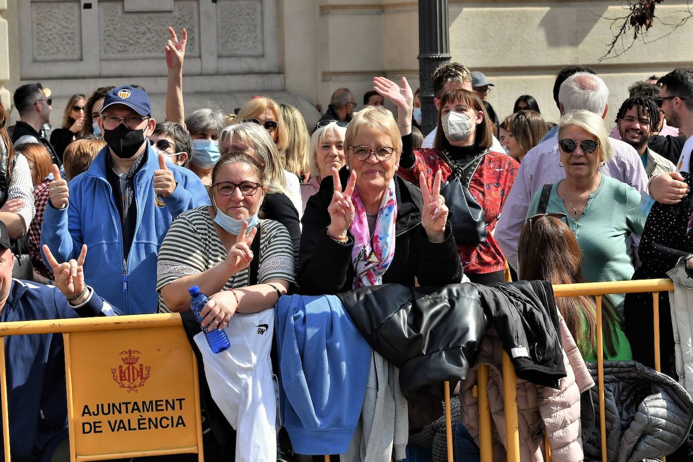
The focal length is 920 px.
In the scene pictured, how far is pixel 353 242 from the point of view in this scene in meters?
3.86

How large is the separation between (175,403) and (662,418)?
2.12 m

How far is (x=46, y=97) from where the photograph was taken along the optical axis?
27.5 feet

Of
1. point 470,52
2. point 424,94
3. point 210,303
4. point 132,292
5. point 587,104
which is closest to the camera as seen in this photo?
point 210,303

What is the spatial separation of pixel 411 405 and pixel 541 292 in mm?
747

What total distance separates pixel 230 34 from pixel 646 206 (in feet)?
23.3

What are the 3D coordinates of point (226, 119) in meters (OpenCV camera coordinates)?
(-0.91, -0.85, 7.02)

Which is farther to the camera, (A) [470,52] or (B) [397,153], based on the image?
(A) [470,52]

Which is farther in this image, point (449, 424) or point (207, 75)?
point (207, 75)

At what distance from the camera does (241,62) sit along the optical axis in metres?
11.1

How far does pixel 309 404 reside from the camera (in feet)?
12.2

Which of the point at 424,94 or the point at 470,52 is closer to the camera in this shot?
the point at 424,94

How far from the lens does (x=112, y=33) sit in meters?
10.8

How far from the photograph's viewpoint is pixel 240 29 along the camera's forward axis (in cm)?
1112

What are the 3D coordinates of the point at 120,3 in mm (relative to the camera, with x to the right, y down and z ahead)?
(-2644, -2667, 10812)

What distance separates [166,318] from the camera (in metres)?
3.80

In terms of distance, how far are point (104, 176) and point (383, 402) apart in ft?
6.17

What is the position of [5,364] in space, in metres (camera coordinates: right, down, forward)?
(-1.43, 0.56, 3.87)

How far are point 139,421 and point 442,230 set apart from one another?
4.87 ft

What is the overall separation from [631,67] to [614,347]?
24.9 ft

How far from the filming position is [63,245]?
4.41 metres

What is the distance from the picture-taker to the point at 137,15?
426 inches

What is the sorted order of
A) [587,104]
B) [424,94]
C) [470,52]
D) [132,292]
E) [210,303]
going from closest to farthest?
1. [210,303]
2. [132,292]
3. [587,104]
4. [424,94]
5. [470,52]
